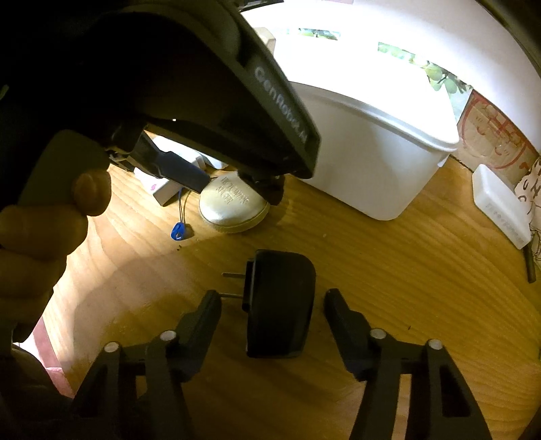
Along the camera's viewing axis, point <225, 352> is 0.113 m out.
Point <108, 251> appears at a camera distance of 0.150 m.
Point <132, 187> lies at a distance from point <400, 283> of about 0.266 m.
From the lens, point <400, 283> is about 0.125 m away.
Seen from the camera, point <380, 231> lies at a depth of 0.144 m.
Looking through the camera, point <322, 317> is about 0.120 m away.
